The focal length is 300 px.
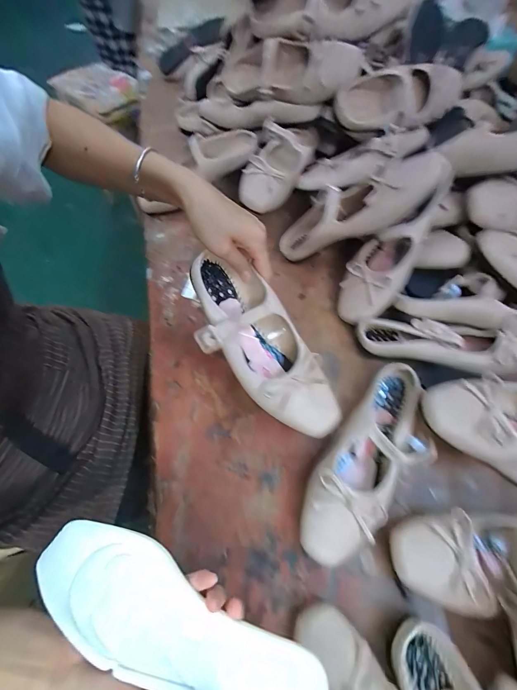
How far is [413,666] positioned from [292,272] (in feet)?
1.583

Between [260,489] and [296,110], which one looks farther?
[296,110]

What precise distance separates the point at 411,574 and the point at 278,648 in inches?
5.93

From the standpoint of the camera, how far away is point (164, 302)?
47.5cm

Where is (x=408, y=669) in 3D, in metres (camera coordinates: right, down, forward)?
(0.135, 0.292, 0.268)

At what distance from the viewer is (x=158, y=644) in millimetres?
217

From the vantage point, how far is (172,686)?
205 millimetres

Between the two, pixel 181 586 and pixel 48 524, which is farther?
pixel 48 524

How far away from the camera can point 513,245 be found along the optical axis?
0.392 metres

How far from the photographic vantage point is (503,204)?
0.379 metres

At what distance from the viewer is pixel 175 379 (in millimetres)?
417

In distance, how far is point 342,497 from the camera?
0.303m

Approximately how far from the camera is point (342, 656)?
0.261m

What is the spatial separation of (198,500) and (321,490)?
0.143 metres

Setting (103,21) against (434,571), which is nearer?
(434,571)

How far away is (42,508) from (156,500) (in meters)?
0.168

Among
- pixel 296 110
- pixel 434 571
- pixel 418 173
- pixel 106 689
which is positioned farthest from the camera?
pixel 296 110

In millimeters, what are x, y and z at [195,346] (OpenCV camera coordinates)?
(-92, 2, 439)

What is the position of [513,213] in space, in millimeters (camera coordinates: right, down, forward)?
(329, -170, 386)

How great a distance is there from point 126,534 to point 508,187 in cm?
57.9

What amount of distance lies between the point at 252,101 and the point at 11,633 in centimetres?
76.0

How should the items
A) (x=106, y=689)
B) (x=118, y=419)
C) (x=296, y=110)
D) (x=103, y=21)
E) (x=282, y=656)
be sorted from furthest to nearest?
(x=103, y=21), (x=296, y=110), (x=118, y=419), (x=282, y=656), (x=106, y=689)

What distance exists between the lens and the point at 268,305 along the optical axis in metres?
0.328
